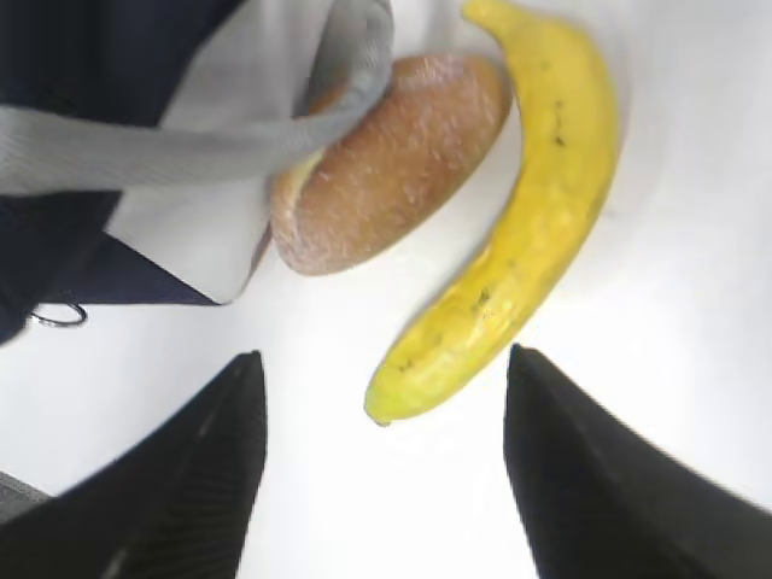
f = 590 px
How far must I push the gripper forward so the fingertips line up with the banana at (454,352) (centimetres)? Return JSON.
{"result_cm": 10.9}
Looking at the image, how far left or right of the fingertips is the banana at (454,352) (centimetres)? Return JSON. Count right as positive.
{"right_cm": 3.1}
